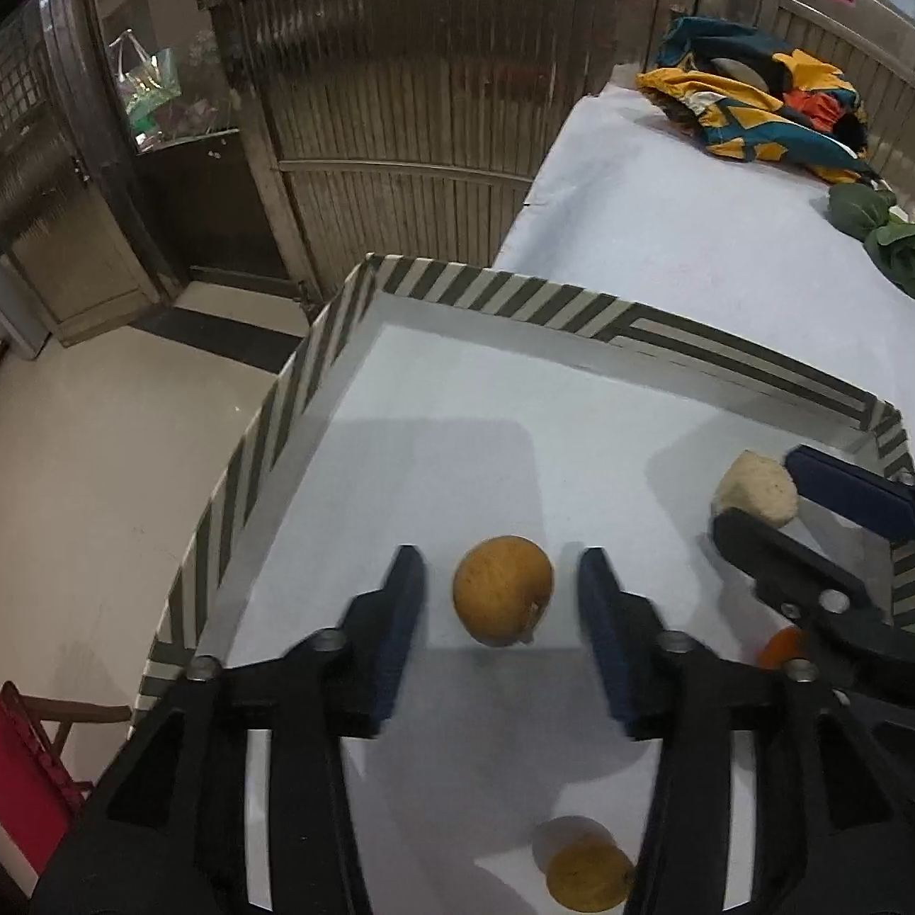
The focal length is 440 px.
The small brown fruit at column 502, row 583 has a width of 2.7cm.
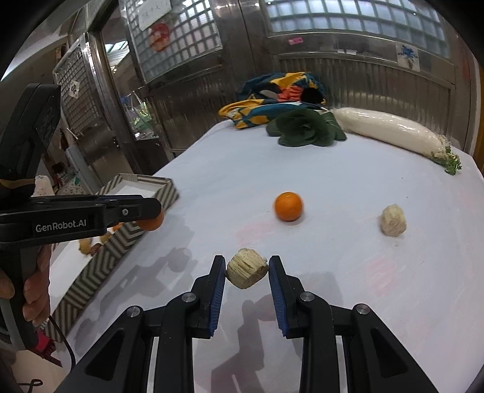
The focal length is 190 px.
The small orange at column 288, row 205 has a width of 3.3cm.
